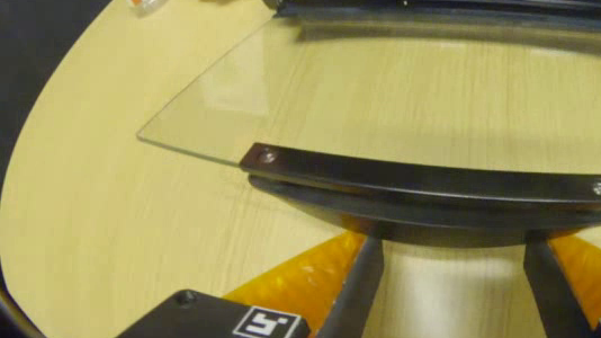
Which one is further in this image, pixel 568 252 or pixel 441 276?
pixel 441 276

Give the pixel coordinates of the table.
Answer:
(101, 129)

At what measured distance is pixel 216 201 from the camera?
0.225m

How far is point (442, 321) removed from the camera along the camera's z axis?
0.147m

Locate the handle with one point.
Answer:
(437, 190)

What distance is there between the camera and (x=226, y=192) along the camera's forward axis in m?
0.225

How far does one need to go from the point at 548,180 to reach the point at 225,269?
174mm

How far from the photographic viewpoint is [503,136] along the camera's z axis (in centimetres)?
17.3

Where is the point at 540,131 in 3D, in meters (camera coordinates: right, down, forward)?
(0.130, -0.020, 0.166)

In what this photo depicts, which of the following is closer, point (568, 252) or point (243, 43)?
point (568, 252)

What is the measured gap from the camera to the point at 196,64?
30.6 centimetres

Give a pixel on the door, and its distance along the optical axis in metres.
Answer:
[450, 100], 0.197 metres

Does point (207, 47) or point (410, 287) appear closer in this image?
point (410, 287)

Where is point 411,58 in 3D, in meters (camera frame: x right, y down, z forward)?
(0.072, -0.085, 0.224)

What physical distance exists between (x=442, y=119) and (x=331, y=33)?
12.8cm

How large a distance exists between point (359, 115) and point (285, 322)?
6.21 inches

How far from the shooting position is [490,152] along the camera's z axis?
0.565 feet

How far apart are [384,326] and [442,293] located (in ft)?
0.112

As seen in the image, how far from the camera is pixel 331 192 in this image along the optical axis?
0.424ft

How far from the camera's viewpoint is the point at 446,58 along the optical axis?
214 mm
